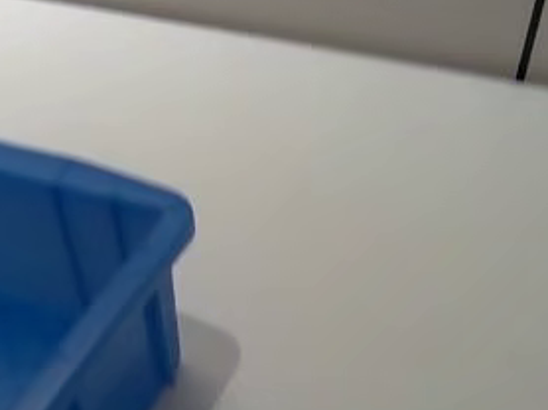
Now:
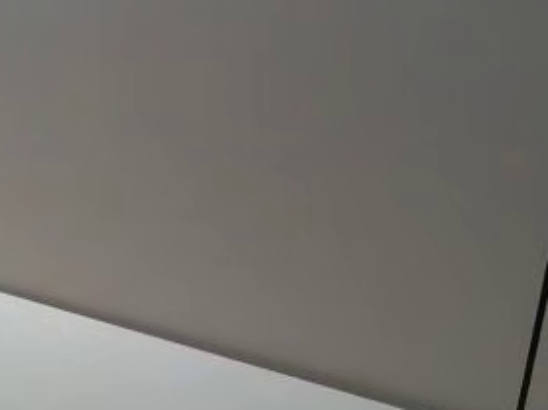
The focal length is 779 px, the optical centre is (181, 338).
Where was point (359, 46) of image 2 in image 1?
out of view
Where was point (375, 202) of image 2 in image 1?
out of view
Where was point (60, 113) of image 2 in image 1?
out of view
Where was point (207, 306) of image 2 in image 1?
out of view
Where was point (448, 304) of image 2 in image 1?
out of view
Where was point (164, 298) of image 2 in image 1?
out of view
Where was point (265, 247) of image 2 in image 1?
out of view
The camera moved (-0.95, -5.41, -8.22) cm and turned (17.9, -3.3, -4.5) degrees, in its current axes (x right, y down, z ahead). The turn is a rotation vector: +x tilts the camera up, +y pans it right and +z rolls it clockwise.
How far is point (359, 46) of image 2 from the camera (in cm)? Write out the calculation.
Same point in image 1: out of view, so can't triangulate
Estimated depth ~ 43.7 cm
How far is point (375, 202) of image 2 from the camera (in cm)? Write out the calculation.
Same point in image 1: out of view, so can't triangulate
Estimated depth ~ 47.5 cm
